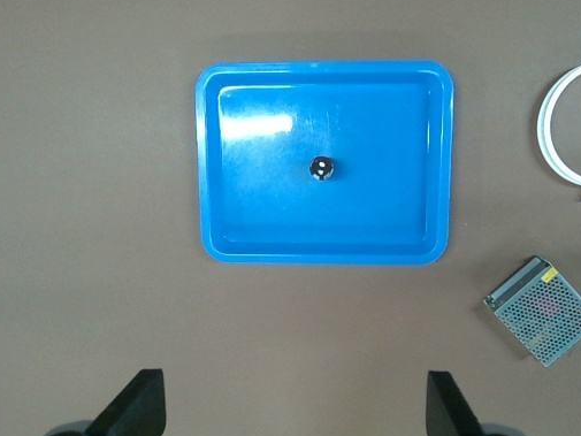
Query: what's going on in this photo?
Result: a blue tray with a small black dotted object in it sits on a grayish-brown surface, with a perforated metal box and part of a white ring off to the right and two dark gripper fingers at the bottom.
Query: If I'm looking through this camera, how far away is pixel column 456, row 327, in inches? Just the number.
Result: 24.7
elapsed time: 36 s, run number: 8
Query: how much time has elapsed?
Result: 36 seconds have elapsed.
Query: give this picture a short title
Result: blue tray on a plain surface
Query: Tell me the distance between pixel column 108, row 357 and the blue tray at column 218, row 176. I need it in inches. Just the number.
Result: 13.0
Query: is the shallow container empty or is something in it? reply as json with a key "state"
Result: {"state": "not empty"}
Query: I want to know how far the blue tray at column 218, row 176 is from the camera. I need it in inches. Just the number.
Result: 24.7
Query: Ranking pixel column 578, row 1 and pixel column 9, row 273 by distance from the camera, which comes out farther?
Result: pixel column 9, row 273
